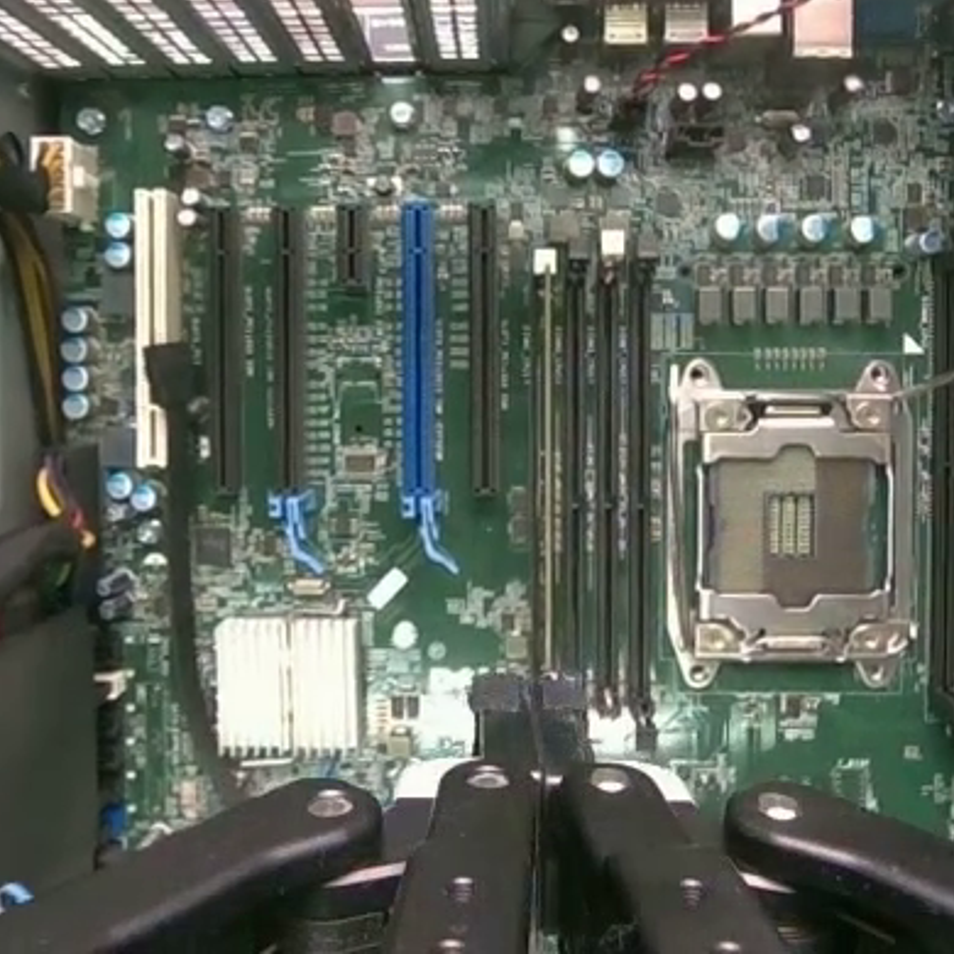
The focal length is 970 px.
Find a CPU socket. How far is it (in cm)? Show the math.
Pixel: (788, 483)
Edges: (791, 392), (791, 661)
Apparent span = 661 - 392 = 269 px
Physical span ≈ 8.4 cm
Depth = focal length * physical span / apparent span = 970 * 8.4 / 269 = 30.3 cm
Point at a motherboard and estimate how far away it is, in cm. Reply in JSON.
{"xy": [566, 353], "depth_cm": 30.2}
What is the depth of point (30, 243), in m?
0.286
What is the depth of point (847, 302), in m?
0.295
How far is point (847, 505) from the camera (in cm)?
30.0
